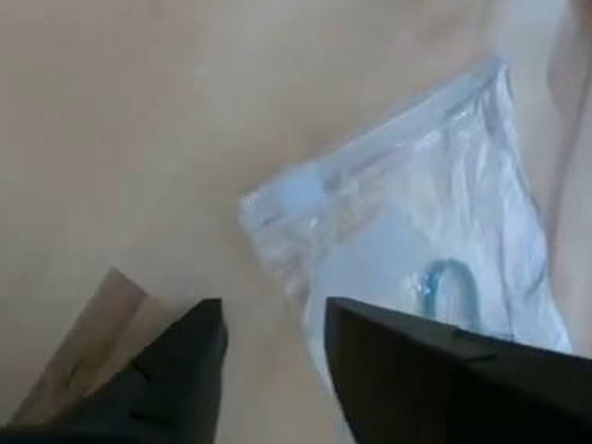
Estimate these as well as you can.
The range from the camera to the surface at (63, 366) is 0.07 metres.
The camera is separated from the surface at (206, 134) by 0.10 metres.
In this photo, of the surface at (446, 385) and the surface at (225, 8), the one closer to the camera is the surface at (446, 385).
